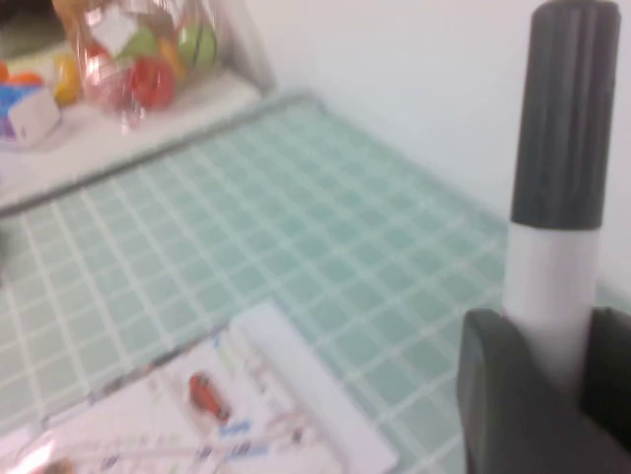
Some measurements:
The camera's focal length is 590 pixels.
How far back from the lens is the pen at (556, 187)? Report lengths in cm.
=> About 9.8 centimeters
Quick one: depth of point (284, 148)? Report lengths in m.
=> About 0.808 meters
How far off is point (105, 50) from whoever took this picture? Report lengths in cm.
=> About 98.4 centimeters
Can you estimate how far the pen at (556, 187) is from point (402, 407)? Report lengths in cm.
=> About 39.3 centimeters
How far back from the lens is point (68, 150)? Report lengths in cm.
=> About 92.7 centimeters
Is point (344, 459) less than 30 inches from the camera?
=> Yes
